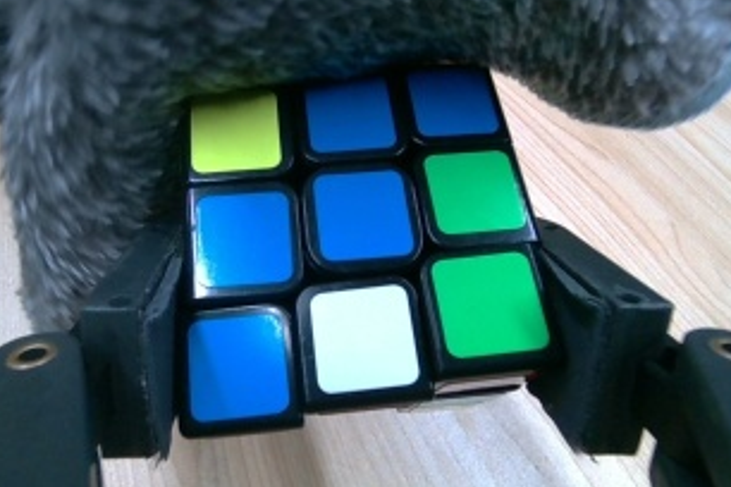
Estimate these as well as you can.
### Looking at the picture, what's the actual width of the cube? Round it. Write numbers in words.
five centimetres

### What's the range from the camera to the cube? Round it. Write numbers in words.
eight centimetres

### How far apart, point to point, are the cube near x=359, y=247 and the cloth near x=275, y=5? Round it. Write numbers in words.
four centimetres

